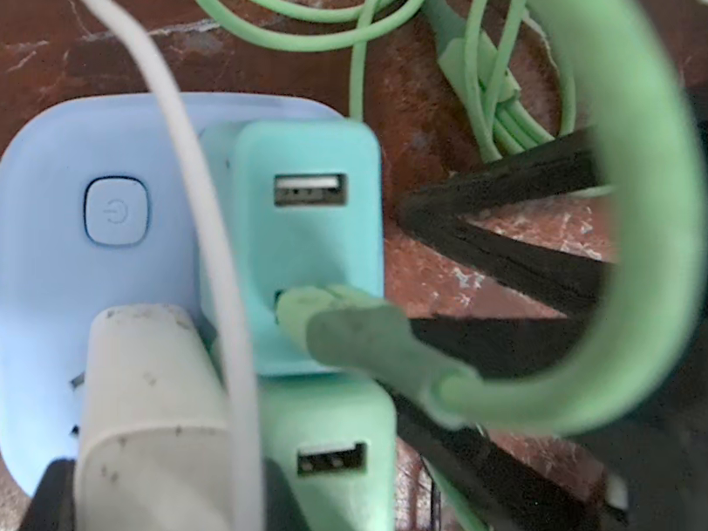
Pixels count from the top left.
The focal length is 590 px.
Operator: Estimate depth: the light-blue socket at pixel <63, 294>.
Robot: Around 13 cm.
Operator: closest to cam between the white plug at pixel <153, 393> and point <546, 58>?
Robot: The nearer one is the white plug at pixel <153, 393>.
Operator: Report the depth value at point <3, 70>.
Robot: The depth is 14 cm.
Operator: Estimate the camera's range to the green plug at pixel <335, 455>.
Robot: 12 cm, roughly.
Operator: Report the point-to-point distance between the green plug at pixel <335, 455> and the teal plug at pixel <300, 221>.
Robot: roughly 4 cm
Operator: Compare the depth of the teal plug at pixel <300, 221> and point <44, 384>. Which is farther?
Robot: The more distant is point <44, 384>.
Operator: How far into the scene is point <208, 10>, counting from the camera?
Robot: Looks like 15 cm.
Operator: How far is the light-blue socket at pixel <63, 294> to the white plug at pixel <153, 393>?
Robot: Roughly 5 cm in a straight line.
